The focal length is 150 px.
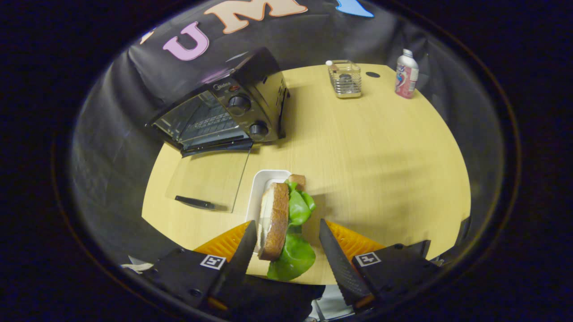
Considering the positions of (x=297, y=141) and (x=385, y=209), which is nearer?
(x=385, y=209)

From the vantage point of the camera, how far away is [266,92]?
0.785ft

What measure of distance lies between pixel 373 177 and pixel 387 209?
73mm

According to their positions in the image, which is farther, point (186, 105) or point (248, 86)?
point (186, 105)

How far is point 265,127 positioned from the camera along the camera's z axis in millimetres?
262

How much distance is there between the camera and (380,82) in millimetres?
347

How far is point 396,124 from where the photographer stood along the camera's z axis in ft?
0.88

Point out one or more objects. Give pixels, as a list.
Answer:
- white tray (262, 188)

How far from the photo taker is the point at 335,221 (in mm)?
224

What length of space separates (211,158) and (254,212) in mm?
230

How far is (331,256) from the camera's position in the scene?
9.1cm

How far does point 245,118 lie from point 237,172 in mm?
145

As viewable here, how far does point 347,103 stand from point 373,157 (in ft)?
0.61

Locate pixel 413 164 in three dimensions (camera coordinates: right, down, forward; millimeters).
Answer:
(255, -5, 222)

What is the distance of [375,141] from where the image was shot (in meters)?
0.27

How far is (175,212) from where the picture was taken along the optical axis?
0.32 meters

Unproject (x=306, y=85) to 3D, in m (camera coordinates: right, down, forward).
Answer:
(0.055, -0.306, 0.410)

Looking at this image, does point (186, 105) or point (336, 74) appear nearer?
point (336, 74)
